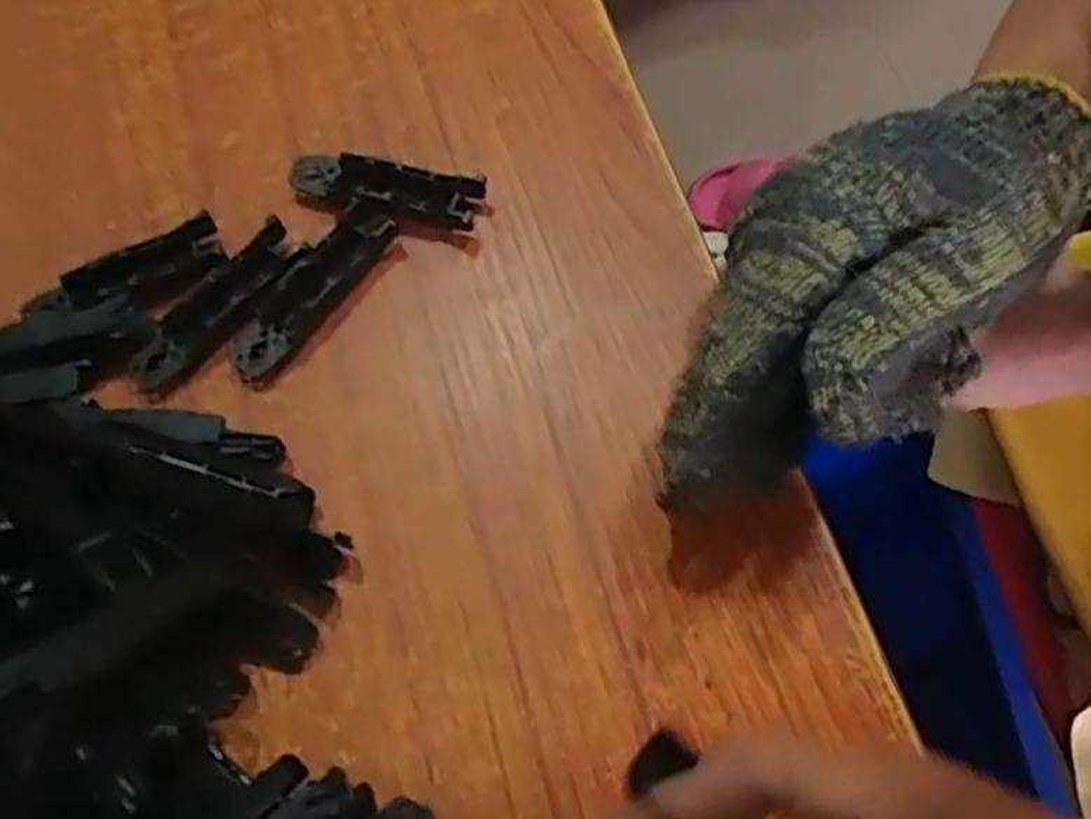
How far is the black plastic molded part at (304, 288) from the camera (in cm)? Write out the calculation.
Endpoints: (384, 214), (240, 376)
Physical size ≈ 6.8 cm
Size in pixels = sqrt((384 - 240)^2 + (376 - 214)^2) = 217 px
Focal length ≈ 890 px
Distance from the camera = focal length * physical size / size in pixels = 890 * 6.8 / 217 = 27.9 cm
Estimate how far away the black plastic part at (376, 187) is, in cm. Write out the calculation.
Endpoints: (291, 169), (479, 206)
Physical size ≈ 6.3 cm
Size in pixels = sqrt((479 - 291)^2 + (206 - 169)^2) = 192 px
Distance from the camera = focal length * physical size / size in pixels = 890 * 6.3 / 192 = 29.2 cm
